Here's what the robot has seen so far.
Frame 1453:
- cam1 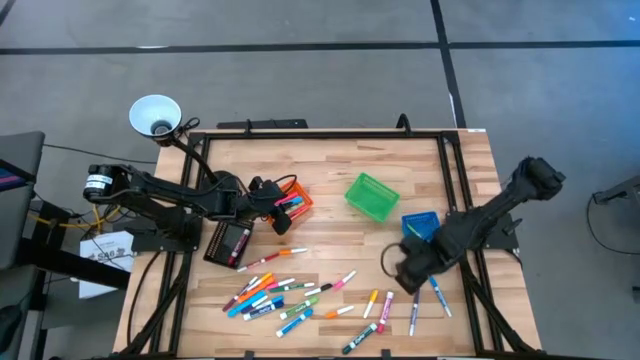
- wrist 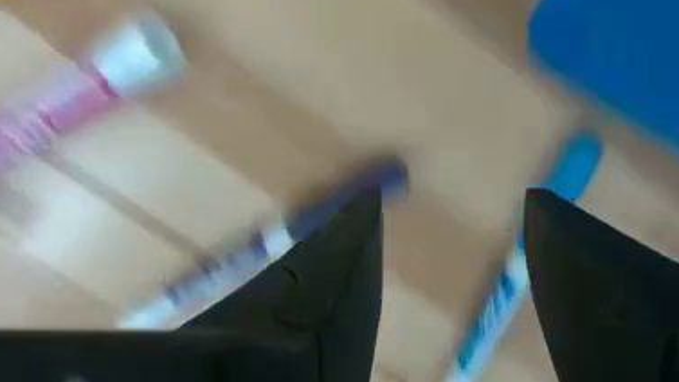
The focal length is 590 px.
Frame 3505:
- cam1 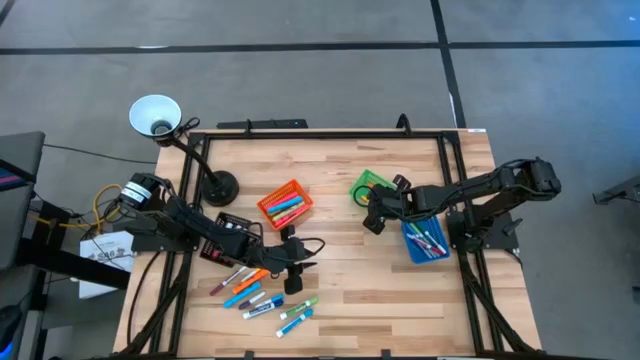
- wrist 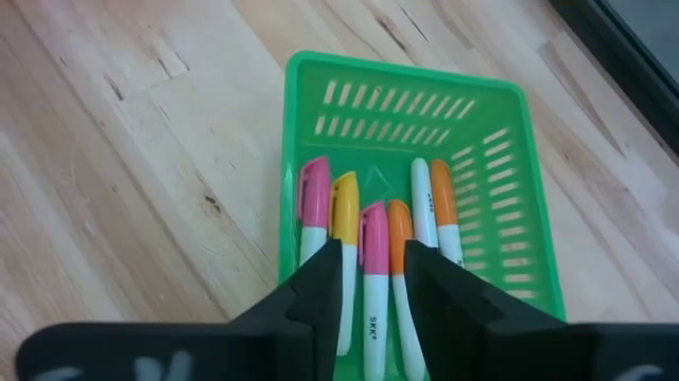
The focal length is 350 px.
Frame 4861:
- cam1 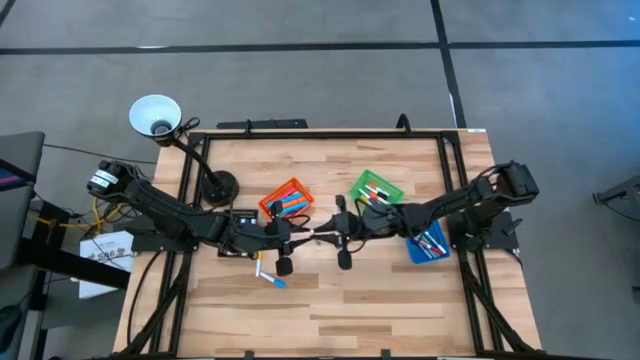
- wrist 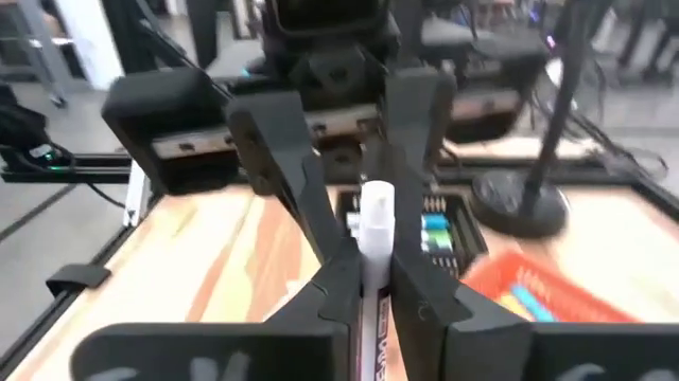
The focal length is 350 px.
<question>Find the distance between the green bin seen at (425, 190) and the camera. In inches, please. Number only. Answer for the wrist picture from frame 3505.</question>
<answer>7.4</answer>
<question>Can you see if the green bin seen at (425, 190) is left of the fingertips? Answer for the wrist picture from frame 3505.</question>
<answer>No</answer>
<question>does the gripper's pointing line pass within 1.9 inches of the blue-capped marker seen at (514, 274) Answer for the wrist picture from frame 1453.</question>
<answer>No</answer>
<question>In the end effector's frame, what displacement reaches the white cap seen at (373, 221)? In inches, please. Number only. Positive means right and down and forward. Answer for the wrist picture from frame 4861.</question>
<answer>-0.1, -0.7, -0.5</answer>
